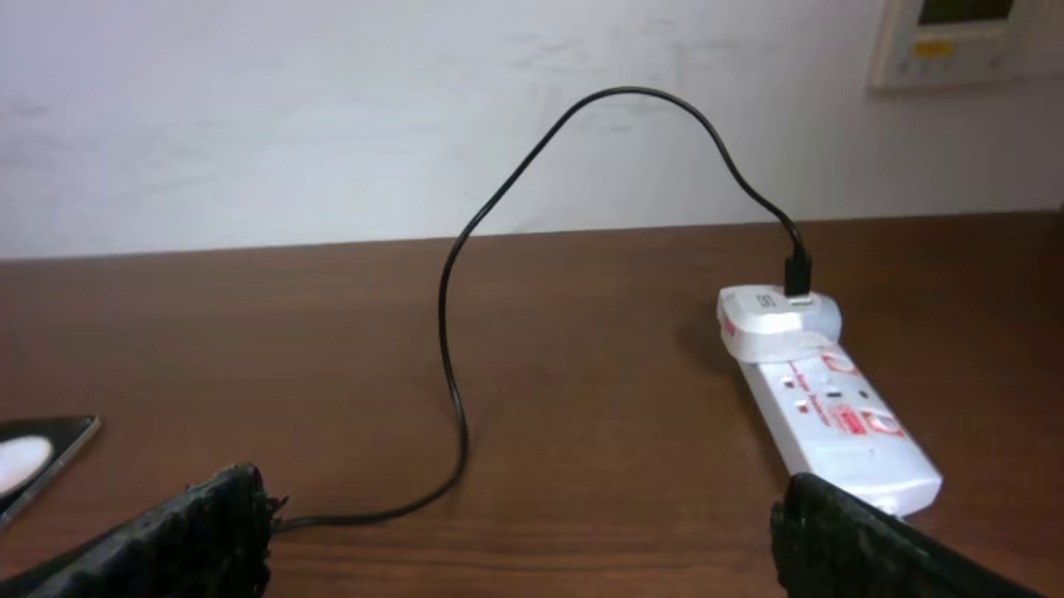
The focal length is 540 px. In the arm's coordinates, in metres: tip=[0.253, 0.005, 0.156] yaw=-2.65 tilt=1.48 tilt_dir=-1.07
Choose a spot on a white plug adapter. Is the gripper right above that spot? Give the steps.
White plug adapter: at (843, 441)
Going straight down, the gripper lands: below the picture
Error right in the picture ≈ 0.157 m
Error up in the picture ≈ 0.146 m
Picture right, in the arm's axes = (cos(yaw), sin(yaw)) = (cos(-2.65), sin(-2.65)) = (-0.882, -0.472)
Picture up, in the arm's axes = (-sin(yaw), cos(yaw)) = (0.472, -0.882)
Move = error right * picture right + error up * picture up = 0.157 * (-0.882, -0.472) + 0.146 * (0.472, -0.882) = (-0.070, -0.203) m
Target = tip + move = (0.253, 0.005) + (-0.070, -0.203) = (0.183, -0.198) m
Length of the move = sqrt((-0.070)^2 + (-0.203)^2) = 0.215 m
Lined up (within 0.02 m)? 0.215 >= 0.02, so no
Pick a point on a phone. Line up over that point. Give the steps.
Phone: at (42, 442)
Going straight down, the gripper lands: below the picture
Error right in the picture ≈ -0.333 m
Error up in the picture ≈ 0.191 m
Picture right, in the arm's axes = (cos(yaw), sin(yaw)) = (cos(-2.65), sin(-2.65)) = (-0.882, -0.472)
Picture up, in the arm's axes = (-sin(yaw), cos(yaw)) = (0.472, -0.882)
Move = error right * picture right + error up * picture up = -0.333 * (-0.882, -0.472) + 0.191 * (0.472, -0.882) = (0.384, -0.011) m
Target = tip + move = (0.253, 0.005) + (0.384, -0.011) = (0.637, -0.006) m
Length of the move = sqrt(0.384^2 + (-0.011)^2) = 0.384 m
Lined up before moving (within 0.02 m)? 0.384 >= 0.02, so no
